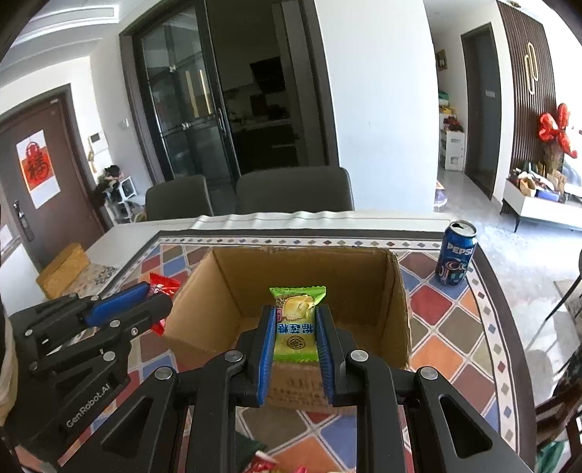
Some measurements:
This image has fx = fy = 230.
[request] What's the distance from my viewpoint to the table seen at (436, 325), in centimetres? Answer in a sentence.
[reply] From the lens, the table seen at (436, 325) is about 29.5 centimetres away.
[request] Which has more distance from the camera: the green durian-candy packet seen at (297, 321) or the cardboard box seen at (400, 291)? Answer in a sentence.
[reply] Looking at the cardboard box seen at (400, 291) and the green durian-candy packet seen at (297, 321), the one further back is the cardboard box.
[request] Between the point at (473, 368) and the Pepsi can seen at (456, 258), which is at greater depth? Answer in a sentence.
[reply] Between the point at (473, 368) and the Pepsi can seen at (456, 258), the object deeper in the scene is the Pepsi can seen at (456, 258).
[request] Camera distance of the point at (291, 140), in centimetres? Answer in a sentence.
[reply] In camera coordinates, the point at (291, 140) has a depth of 311.8 centimetres.
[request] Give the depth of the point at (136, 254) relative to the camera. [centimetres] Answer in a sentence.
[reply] The point at (136, 254) lies at roughly 65.1 centimetres from the camera.
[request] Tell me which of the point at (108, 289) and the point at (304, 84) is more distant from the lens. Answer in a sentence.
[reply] Seen from the camera, of the point at (108, 289) and the point at (304, 84) the further one is the point at (304, 84).
